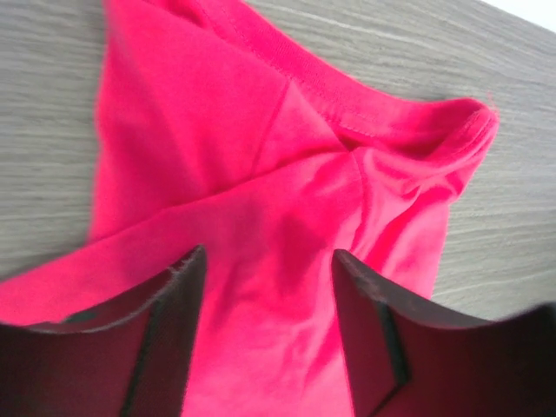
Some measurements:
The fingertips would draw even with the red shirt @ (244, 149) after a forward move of thirty-seven millimetres.
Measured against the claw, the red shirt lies left.
